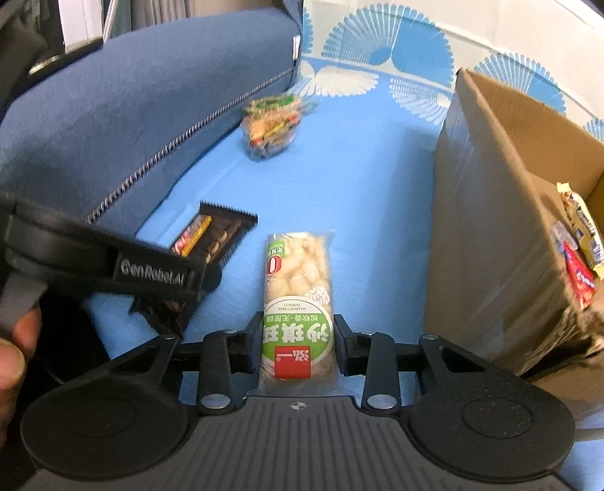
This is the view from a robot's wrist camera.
To fit around the pale puffed-rice bar, the fingers should spread 0.032 metres.
When the pale puffed-rice bar and the cardboard box are compared by camera distance, the farther is the pale puffed-rice bar.
The 3D distance between the cardboard box at pixel x=502, y=234 and the pale puffed-rice bar at pixel x=298, y=302 comes to 0.098 metres.
